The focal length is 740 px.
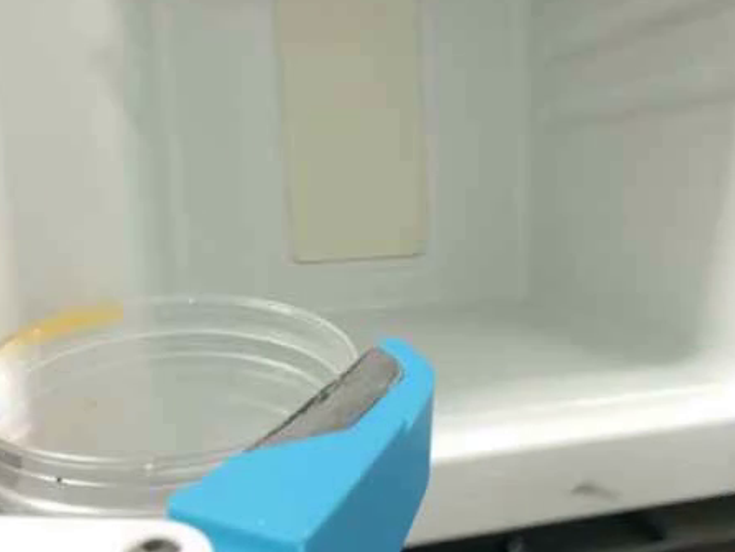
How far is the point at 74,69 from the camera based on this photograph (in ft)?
0.760

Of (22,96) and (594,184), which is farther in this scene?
(594,184)

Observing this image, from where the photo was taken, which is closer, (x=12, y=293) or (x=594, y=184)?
(x=12, y=293)

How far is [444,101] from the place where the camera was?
521mm

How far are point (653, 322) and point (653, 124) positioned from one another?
10.8cm

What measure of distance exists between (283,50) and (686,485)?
0.366 meters

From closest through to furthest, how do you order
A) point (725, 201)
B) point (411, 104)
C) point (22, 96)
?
1. point (22, 96)
2. point (725, 201)
3. point (411, 104)

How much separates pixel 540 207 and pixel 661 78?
6.08 inches

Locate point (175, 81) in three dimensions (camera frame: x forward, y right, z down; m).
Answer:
(0.499, -0.127, -0.129)

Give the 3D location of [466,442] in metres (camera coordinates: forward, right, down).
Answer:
(0.270, 0.036, 0.061)

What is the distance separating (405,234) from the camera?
0.532 meters

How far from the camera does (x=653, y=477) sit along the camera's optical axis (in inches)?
11.35

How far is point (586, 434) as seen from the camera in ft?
0.921

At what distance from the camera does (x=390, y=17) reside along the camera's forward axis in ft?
1.671

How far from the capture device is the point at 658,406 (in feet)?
0.978

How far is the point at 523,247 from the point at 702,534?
0.284m

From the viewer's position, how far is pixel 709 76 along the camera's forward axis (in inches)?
13.76
